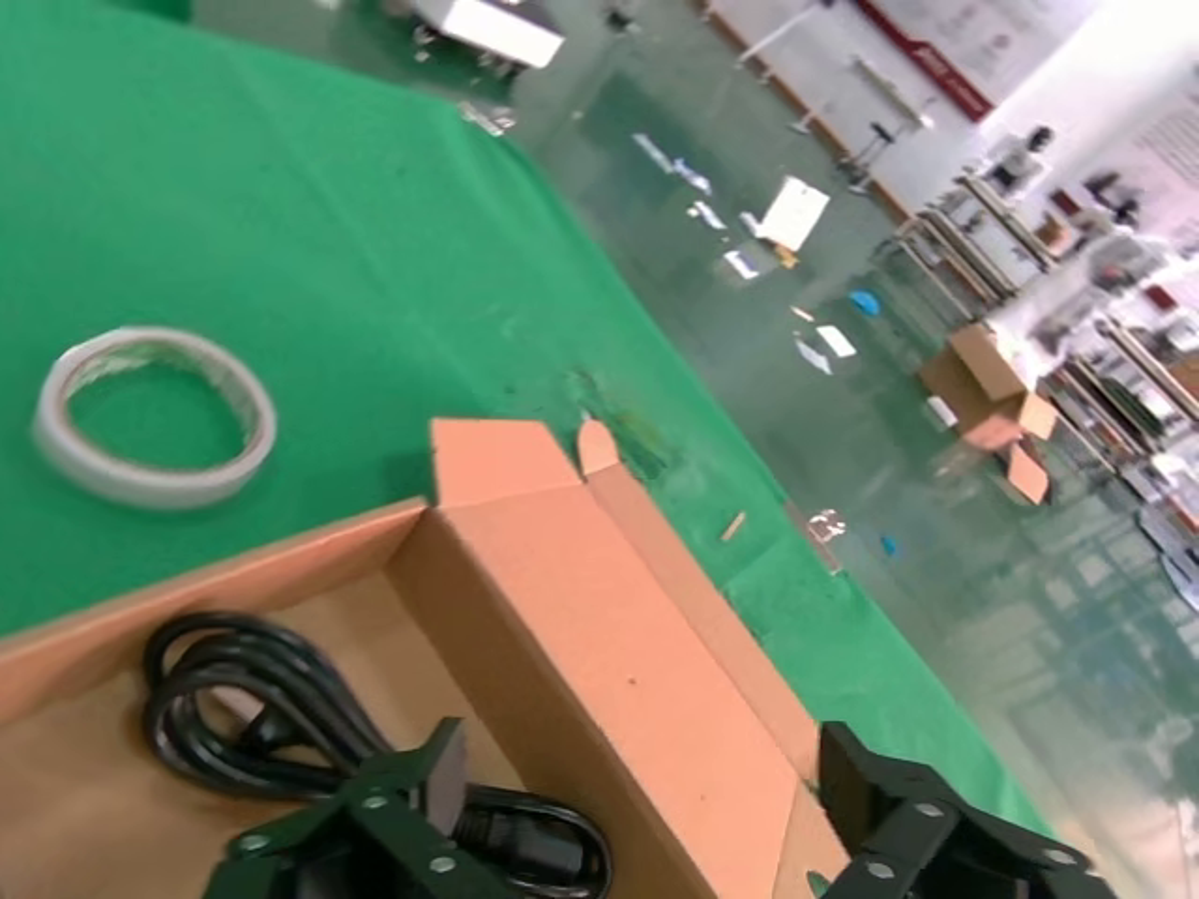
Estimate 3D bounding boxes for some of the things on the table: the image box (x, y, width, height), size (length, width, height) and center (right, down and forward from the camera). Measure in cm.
1. white tape roll: [34, 326, 243, 183], [8.7, 8.6, 1.5], [-18.9, -1.4, 31.9] cm

